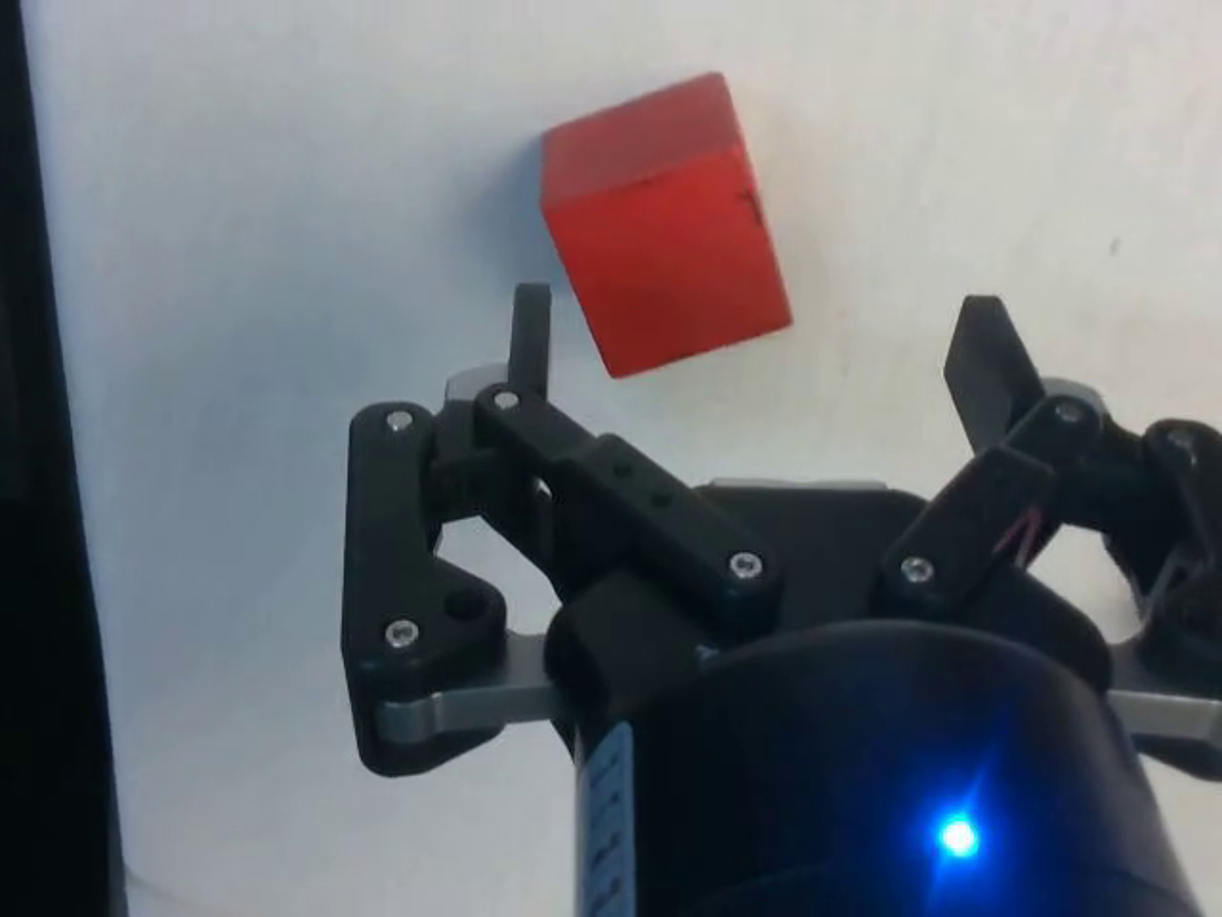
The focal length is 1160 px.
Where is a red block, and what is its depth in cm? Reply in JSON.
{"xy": [652, 201], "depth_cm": 26.5}
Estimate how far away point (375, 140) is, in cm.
31.0
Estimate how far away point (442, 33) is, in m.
0.294
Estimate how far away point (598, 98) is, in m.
0.305
